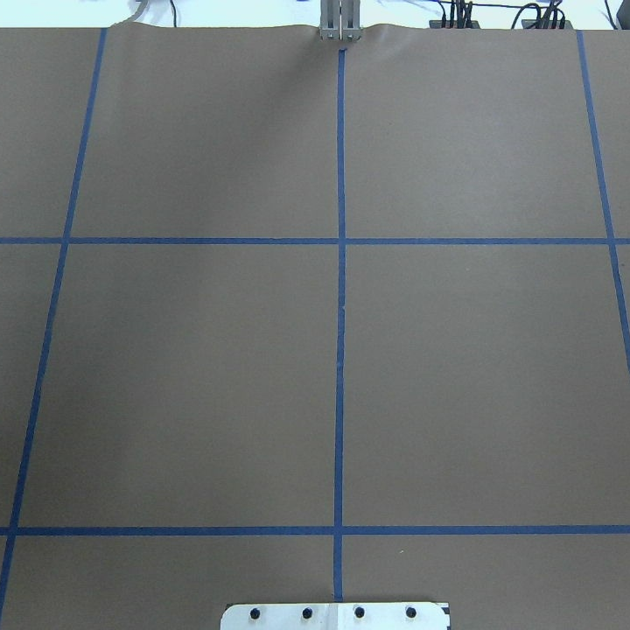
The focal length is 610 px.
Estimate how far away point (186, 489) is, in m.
0.77
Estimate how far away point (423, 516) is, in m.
0.77
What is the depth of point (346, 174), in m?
0.94
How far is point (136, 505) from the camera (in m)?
0.77
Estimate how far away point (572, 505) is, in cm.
77.4
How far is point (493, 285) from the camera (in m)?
0.88
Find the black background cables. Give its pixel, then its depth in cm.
(461, 10), 113.1 cm
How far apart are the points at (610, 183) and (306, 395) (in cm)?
56.4
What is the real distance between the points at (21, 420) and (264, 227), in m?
0.42
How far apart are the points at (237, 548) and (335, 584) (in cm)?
12.8
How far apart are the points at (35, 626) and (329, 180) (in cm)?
69.5
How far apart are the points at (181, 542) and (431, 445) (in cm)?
33.5
